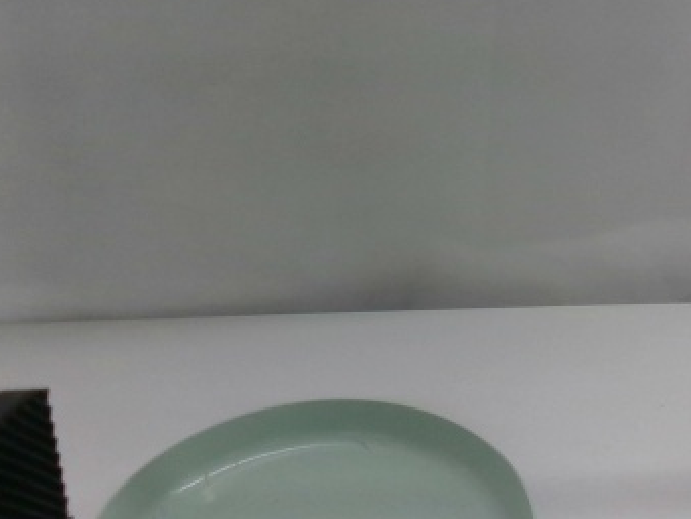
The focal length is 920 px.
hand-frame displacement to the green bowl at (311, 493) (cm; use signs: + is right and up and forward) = -5, -21, +26
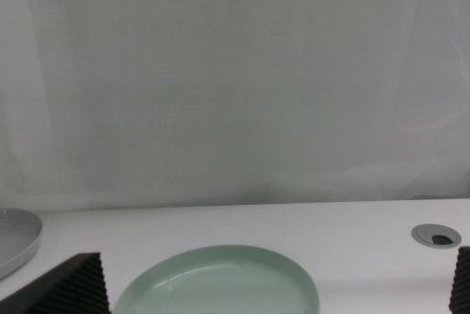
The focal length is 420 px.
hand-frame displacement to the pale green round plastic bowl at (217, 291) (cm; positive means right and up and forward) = -6, -19, +26
